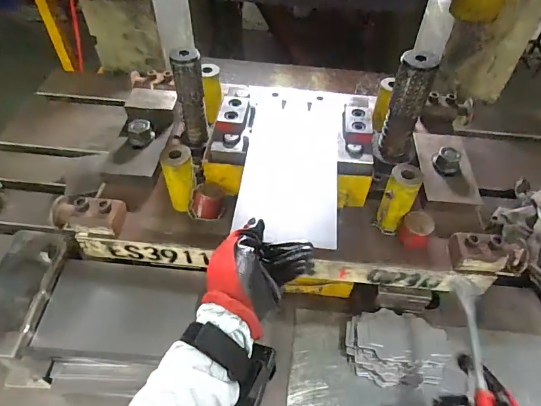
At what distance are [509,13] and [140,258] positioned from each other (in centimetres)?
89.2

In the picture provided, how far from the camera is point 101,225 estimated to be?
1.744 ft

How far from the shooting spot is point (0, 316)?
484 mm

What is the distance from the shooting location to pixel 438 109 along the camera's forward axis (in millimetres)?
714

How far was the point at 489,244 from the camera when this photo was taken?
1.651 ft

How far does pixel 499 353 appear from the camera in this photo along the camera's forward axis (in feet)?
2.011

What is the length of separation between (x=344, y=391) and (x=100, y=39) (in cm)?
94.7

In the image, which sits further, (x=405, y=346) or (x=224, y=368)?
(x=405, y=346)

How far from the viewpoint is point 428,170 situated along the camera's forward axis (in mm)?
612

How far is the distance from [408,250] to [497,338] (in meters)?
0.243

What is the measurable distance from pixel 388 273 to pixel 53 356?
0.452 meters

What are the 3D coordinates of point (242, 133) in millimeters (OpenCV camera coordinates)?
(-39, -97, 557)

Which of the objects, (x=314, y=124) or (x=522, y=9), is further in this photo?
(x=522, y=9)

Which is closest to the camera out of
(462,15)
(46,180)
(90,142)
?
(462,15)

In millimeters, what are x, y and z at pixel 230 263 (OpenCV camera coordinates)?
(-38, 59, 387)

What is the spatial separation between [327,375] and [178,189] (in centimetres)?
33.3

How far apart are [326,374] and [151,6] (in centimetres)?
84.5

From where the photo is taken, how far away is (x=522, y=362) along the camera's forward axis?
599 mm

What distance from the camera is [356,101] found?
62.2cm

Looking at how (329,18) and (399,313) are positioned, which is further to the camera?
(329,18)

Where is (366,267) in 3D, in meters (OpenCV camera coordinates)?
(0.130, 0.088, 0.534)

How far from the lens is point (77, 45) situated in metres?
1.190

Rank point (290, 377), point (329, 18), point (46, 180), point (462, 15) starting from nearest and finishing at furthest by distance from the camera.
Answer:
1. point (462, 15)
2. point (290, 377)
3. point (46, 180)
4. point (329, 18)
